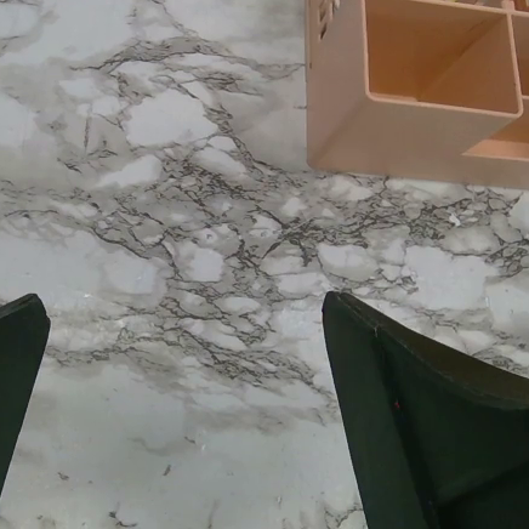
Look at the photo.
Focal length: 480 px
### Forward gap along the gripper's pointing direction between gripper tips and the perforated peach organizer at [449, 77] (millimetres)? Just the number.
187

### do i go right to grab the perforated peach organizer?
yes

